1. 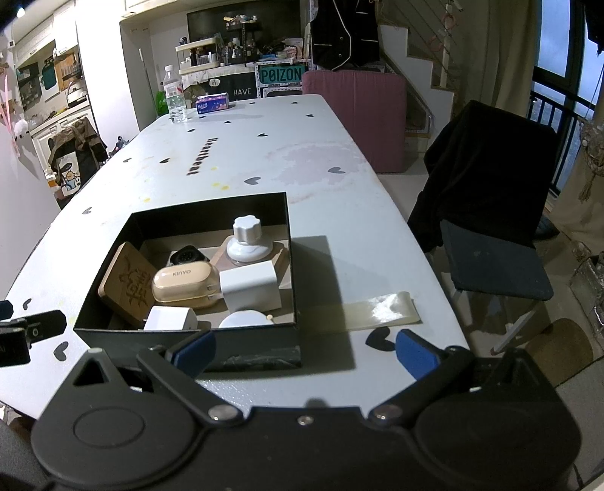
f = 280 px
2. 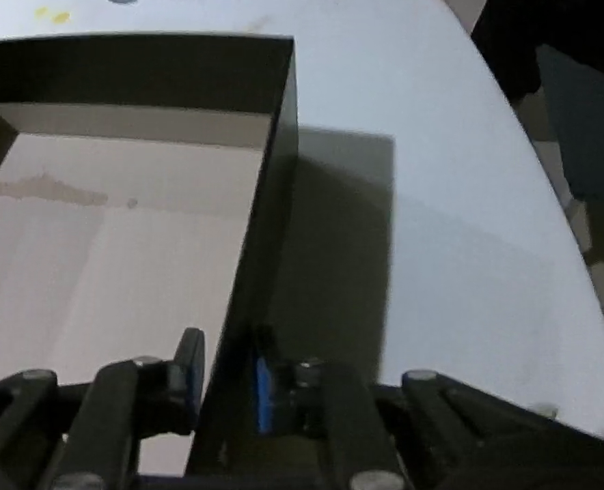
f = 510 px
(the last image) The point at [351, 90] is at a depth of 259mm.
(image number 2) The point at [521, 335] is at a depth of 190mm.
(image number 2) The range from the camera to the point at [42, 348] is 186mm.
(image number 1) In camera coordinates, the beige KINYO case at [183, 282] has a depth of 245mm.
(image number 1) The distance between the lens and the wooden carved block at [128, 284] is 239mm.
